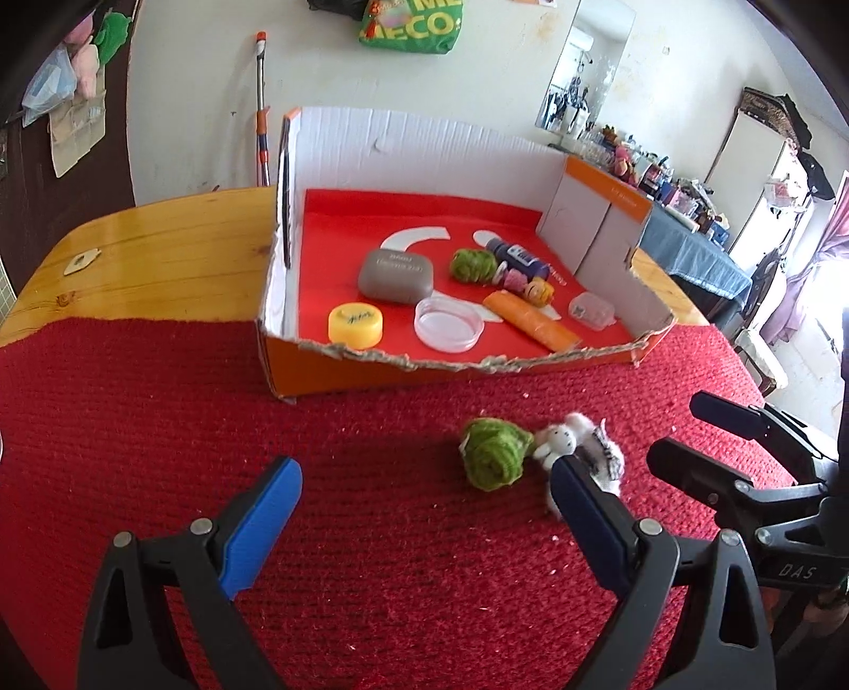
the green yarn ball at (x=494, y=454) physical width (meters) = 0.030
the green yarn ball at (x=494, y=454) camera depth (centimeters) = 13.0
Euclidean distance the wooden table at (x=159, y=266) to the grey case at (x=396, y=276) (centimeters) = 21.4
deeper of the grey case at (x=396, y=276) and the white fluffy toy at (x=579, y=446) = grey case
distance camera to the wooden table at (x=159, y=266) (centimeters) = 20.2
